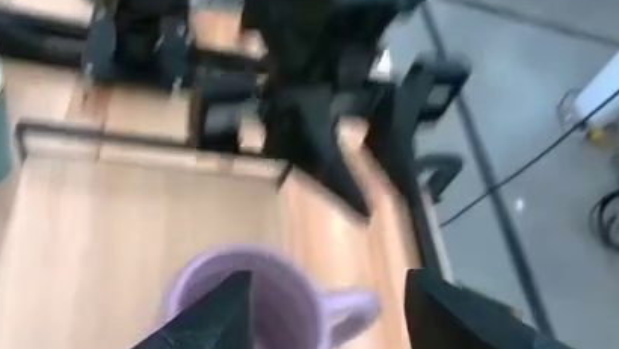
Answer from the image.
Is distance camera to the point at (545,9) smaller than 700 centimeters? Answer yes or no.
yes
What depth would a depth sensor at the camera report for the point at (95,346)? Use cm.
29.2
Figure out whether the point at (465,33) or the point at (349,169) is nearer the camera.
point at (349,169)
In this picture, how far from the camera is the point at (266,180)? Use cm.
41.8
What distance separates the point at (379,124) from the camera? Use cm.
31.7
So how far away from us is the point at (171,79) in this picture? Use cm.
62.6
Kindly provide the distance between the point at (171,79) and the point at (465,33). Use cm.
251.1
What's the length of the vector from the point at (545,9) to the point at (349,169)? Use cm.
358.3
